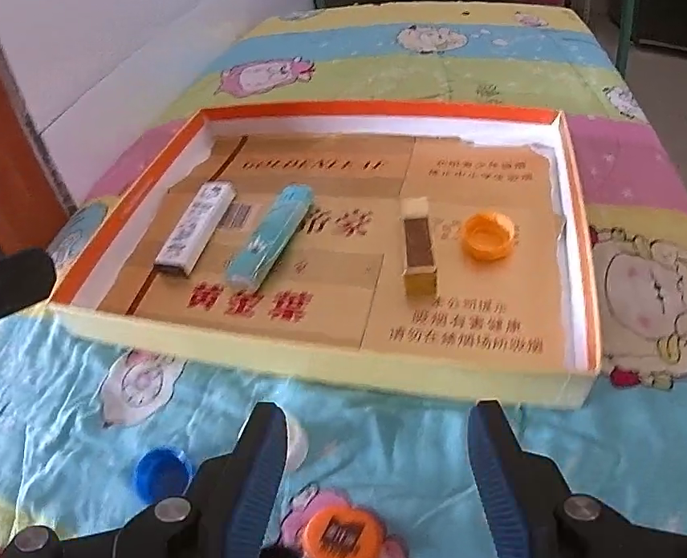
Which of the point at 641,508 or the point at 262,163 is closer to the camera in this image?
the point at 641,508

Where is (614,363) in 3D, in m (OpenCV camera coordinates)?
(0.134, 0.042, 0.216)

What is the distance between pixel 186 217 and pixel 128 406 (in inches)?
5.41

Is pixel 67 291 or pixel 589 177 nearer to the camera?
pixel 67 291

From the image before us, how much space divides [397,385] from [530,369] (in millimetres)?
61

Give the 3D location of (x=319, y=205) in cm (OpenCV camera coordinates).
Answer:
(-1.6, -4.9, 32.6)

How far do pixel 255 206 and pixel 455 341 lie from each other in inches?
6.75

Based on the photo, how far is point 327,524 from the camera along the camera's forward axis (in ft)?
0.580

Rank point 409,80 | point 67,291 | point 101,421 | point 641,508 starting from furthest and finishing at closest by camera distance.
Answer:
point 409,80 → point 67,291 → point 101,421 → point 641,508

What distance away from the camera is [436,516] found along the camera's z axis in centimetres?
18.3

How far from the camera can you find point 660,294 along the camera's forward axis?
24.0cm

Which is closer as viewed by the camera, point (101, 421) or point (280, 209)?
point (101, 421)

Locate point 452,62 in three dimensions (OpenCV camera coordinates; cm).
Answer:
(11.3, -23.4, 48.4)

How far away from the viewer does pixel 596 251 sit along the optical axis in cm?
27.1

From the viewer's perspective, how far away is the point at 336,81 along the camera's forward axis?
476mm

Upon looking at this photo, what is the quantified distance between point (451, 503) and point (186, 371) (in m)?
0.151

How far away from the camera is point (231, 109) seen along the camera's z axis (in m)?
0.400

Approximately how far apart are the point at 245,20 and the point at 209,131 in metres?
0.425

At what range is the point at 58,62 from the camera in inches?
13.86

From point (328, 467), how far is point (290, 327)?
8.3cm

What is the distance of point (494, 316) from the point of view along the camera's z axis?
248mm

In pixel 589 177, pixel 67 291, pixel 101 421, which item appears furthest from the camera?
pixel 589 177

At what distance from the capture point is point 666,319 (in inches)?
8.99
